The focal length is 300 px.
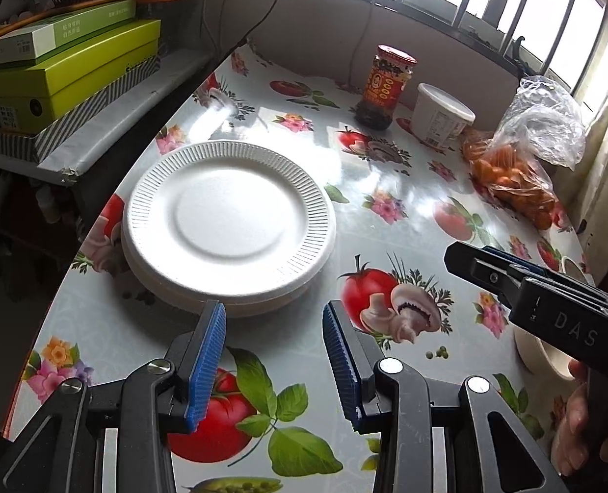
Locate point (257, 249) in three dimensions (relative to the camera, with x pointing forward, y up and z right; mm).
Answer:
(234, -2, -36)

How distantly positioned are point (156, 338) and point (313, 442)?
0.128m

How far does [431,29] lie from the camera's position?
0.490 m

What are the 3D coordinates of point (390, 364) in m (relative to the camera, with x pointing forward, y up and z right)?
(0.080, -0.034, 0.026)

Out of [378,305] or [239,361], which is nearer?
[239,361]

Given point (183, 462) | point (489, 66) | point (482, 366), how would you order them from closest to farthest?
1. point (183, 462)
2. point (482, 366)
3. point (489, 66)

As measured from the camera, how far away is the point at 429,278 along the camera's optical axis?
0.938 ft

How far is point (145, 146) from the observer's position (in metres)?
0.422

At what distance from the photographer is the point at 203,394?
0.076 meters

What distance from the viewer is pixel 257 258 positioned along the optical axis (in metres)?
0.230

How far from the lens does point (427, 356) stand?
231 millimetres

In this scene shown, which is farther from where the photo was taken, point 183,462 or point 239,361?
point 239,361

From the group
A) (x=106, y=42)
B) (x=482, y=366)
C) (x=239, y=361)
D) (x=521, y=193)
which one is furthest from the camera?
(x=521, y=193)

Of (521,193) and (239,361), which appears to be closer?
(239,361)

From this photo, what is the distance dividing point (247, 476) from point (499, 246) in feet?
1.326

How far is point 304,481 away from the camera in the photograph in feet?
0.491

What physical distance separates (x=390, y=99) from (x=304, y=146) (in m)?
0.182

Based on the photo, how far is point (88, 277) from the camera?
0.185 metres

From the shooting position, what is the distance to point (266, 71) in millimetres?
505

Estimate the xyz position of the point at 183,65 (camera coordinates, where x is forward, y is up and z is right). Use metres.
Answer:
(0.480, 0.357, -0.229)

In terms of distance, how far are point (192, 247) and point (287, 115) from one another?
0.927 ft

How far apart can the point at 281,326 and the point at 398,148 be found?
355 millimetres

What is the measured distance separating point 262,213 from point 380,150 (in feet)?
0.818
